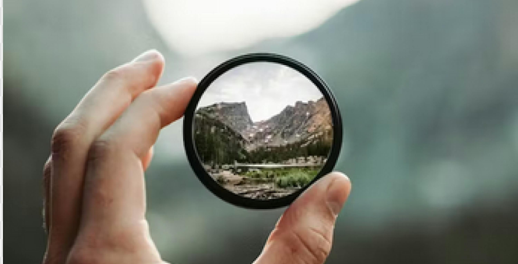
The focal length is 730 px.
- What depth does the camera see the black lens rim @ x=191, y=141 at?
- about 291 mm
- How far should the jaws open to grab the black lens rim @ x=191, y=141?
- about 62 mm
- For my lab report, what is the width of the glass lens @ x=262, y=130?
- about 55 mm
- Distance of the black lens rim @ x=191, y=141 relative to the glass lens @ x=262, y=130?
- about 30 mm
